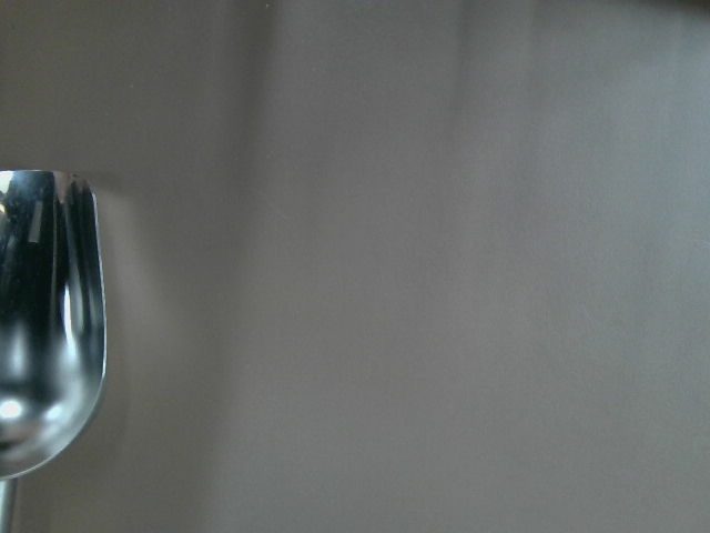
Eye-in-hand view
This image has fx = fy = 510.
Seen from the camera, the spot at (449, 161) lies at a depth of 27.9 cm.
The distance from the spot at (643, 489) to the spot at (47, 218) is 35.5 cm.
The spot at (144, 170) has a depth from the camera of 26.8 cm.
